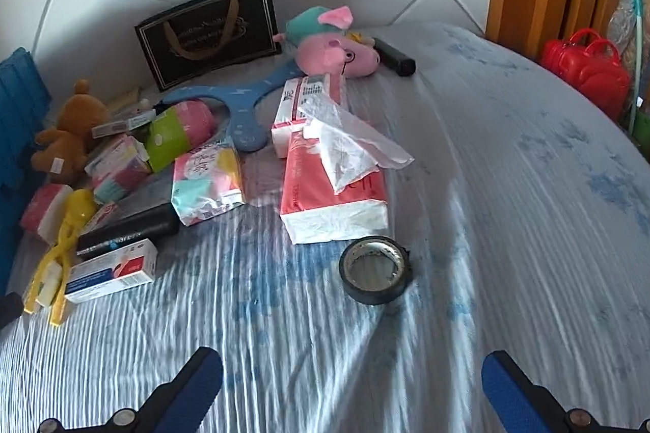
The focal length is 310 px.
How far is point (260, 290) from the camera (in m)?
0.26
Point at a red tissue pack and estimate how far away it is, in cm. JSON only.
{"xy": [328, 193], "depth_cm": 24.7}
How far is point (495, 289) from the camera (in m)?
0.25
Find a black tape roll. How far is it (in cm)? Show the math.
Location: (375, 269)
Edge pixels: (340, 278), (410, 262)
Span in pixels = √((410 - 340)² + (278 - 262)²) = 72 px
True span ≈ 5.7 cm
Distance = focal length · true span / span in pixels = 310 · 5.7 / 72 = 24.5 cm
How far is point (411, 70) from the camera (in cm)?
44.3
